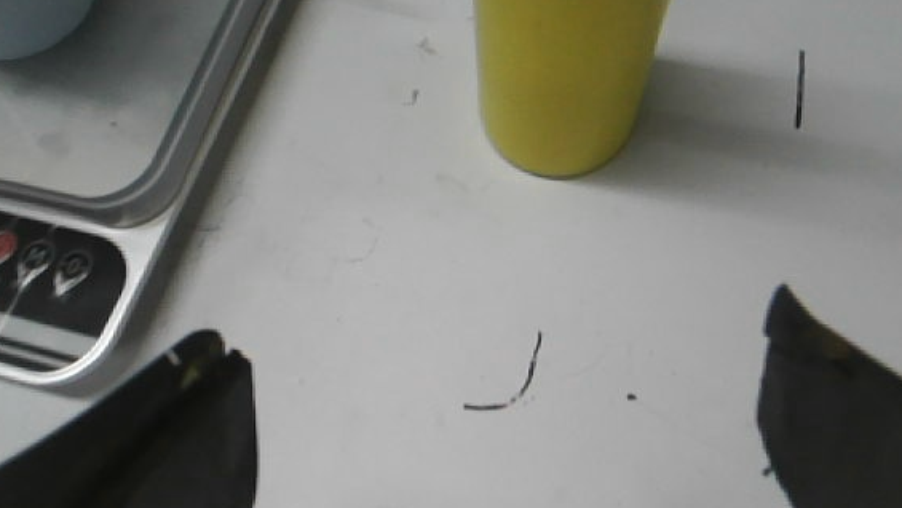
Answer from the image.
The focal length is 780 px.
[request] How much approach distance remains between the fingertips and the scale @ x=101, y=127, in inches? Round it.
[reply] 7 in ahead.
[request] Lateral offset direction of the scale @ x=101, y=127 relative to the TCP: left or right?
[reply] It's left for the scale @ x=101, y=127.
